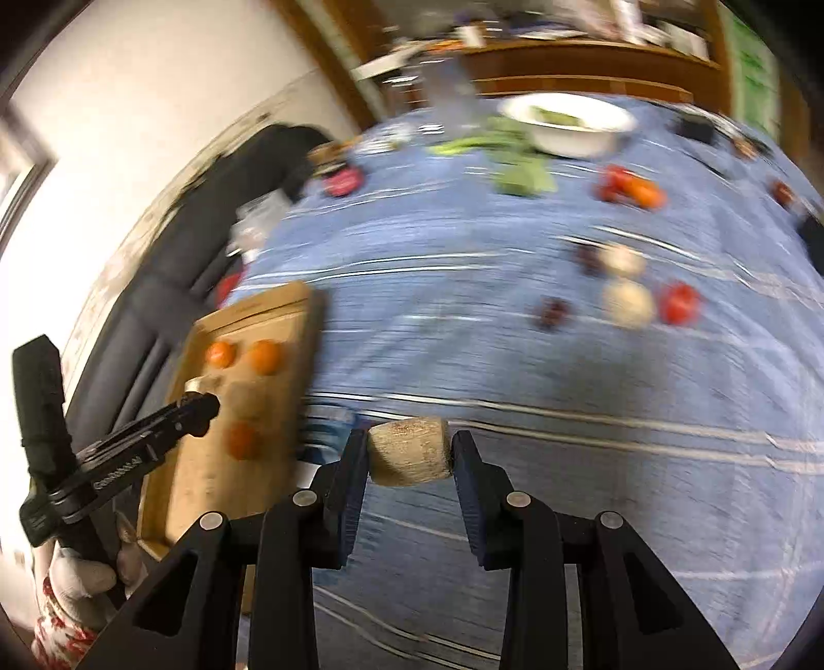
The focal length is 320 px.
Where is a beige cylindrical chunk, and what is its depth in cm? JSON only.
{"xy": [410, 452], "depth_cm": 11.3}
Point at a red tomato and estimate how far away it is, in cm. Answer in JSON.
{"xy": [676, 315], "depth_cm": 15.2}
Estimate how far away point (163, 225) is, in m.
0.92
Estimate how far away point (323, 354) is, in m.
0.29
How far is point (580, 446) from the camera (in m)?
0.16
